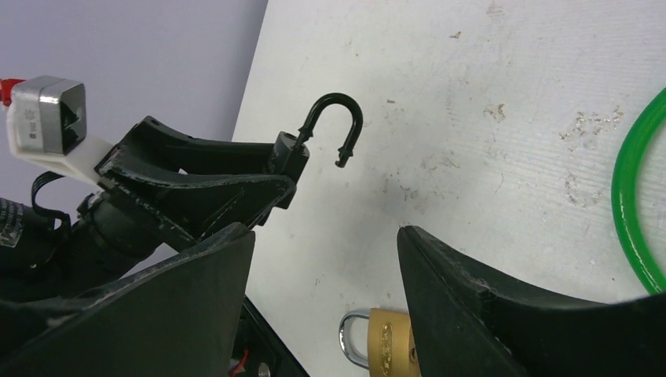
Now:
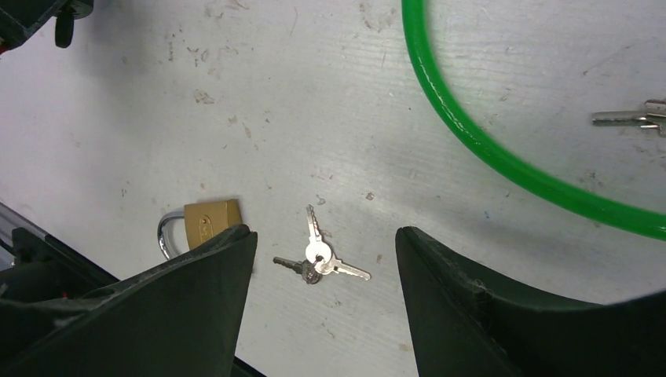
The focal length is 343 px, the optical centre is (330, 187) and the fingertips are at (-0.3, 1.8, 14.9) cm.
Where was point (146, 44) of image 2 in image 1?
[366, 177]
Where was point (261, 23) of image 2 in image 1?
[469, 180]
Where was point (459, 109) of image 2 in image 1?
out of view
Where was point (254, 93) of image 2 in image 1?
[452, 231]
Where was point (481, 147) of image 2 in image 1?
out of view
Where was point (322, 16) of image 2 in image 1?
[527, 184]
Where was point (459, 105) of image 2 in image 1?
out of view
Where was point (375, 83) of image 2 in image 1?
[576, 248]
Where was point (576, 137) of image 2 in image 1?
out of view
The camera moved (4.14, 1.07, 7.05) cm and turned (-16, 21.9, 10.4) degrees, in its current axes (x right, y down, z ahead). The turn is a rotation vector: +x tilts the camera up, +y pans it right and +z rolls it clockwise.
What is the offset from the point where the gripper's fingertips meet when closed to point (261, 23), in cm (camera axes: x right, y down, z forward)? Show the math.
Same point in image 1: (469, 180)
Lens distortion: small
Corrected for the turn = (469, 180) rotated by (16, -21.9, -10.4) degrees = (322, 71)
Disparity in x = 322 - 261 = 61 px
Pixels from centre = 322 - 330 = -8 px
Depth = (focal length * move right - pixels from centre * move ahead) / disparity = (343 * 4.14 - (-8) * 7.05) / 61 = (1420.02 - (-56.4)) / 61 = 1476.42 / 61 = 24.2 cm
Right of the camera = (x - centre x) * depth / focal length = (261 - 330) * 24.2 / 343 = -4.9 cm
Down from the camera = (y - centre y) * depth / focal length = (23 - 187) * 24.2 / 343 = -11.6 cm
Offset = (right, down, depth) - fingertips = (-4.9, -11.6, 24.2) - (-0.3, 1.8, 14.9) = (-4.6, -13.4, 9.3) cm
Would the fingertips close on that exact spot? no
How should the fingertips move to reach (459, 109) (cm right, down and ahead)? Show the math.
Same point in image 1: out of view, so can't triangulate
Depth: about 17.9 cm
Right of the camera = (x - centre x) * depth / focal length = (459 - 330) * 17.9 / 343 = 6.7 cm
Down from the camera = (y - centre y) * depth / focal length = (109 - 187) * 17.9 / 343 = -4.1 cm
Offset = (right, down, depth) - fingertips = (6.7, -4.1, 17.9) - (-0.3, 1.8, 14.9) = (7.0, -5.9, 3.0) cm
Would the fingertips close on that exact spot? no
